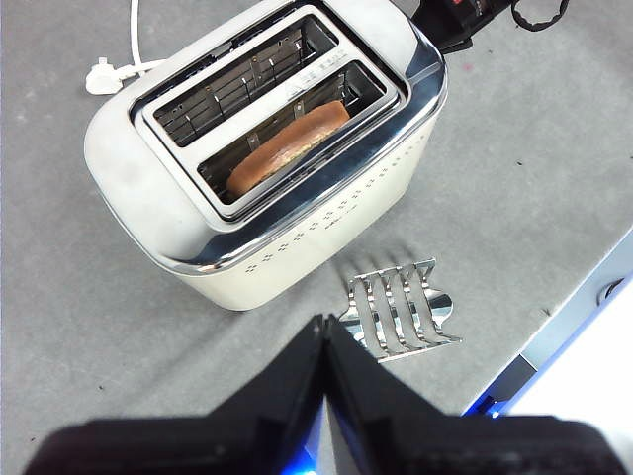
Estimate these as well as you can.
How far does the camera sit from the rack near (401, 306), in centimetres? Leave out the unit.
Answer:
44.6
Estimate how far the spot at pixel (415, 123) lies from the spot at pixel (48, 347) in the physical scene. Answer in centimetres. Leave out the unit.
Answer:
40.0
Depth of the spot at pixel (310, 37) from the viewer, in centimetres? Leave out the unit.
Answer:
34.8
